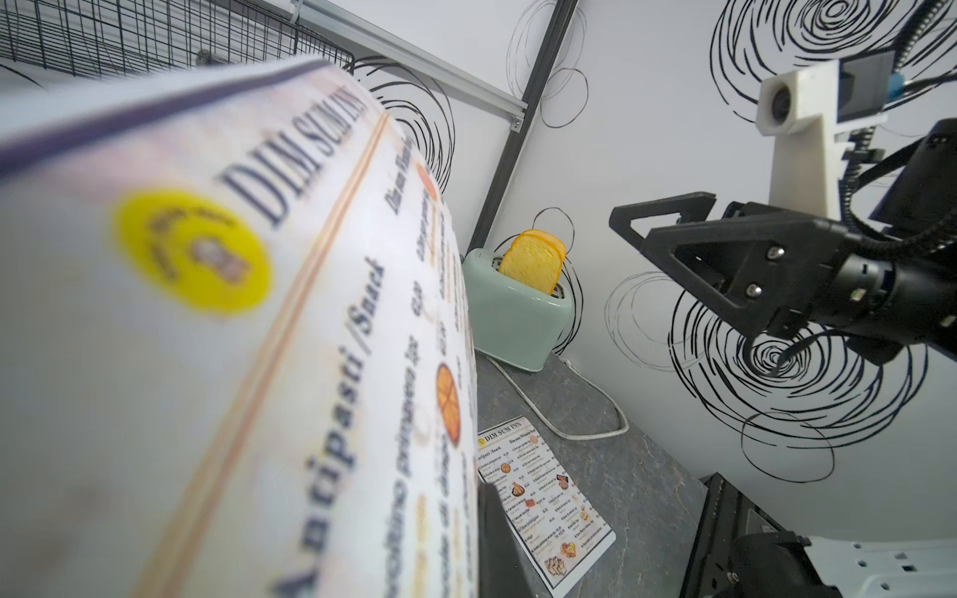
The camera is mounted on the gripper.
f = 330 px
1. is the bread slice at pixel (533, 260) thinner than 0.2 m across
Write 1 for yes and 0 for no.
1
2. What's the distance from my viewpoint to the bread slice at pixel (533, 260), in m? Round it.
0.62
